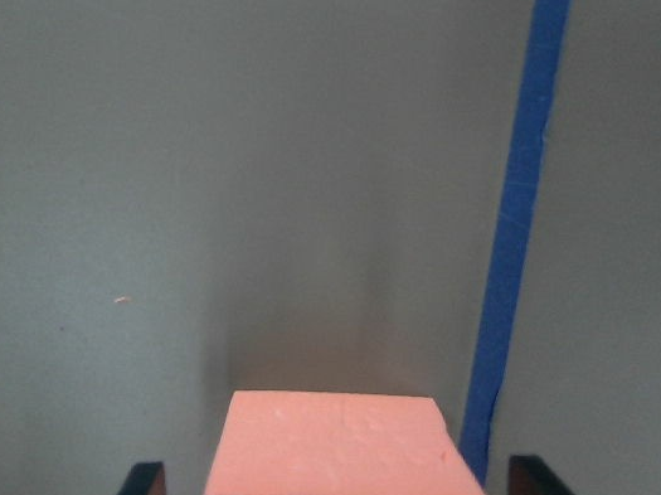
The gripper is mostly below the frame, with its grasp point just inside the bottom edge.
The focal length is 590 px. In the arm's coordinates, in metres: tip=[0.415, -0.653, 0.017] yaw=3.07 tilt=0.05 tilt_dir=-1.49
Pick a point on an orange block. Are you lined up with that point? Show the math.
Orange block: at (325, 479)
Spot straight below the gripper: (333, 474)
Error right in the image ~ -0.003 m
Error up in the image ~ 0.014 m
Image right, in the arm's axes = (cos(yaw), sin(yaw)) = (cos(3.07), sin(3.07)) = (-0.997, 0.072)
Image up, in the arm's axes = (-sin(yaw), cos(yaw)) = (-0.072, -0.997)
Move = error right * image right + error up * image up = -0.003 * (-0.997, 0.072) + 0.014 * (-0.072, -0.997) = (0.002, -0.014) m
Goal = tip + move = (0.415, -0.653) + (0.002, -0.014) = (0.417, -0.667) m
Length of the move = sqrt(0.002**2 + (-0.014)**2) = 0.014 m
Lined up (within 0.02 m)? 0.014 < 0.02, so yes
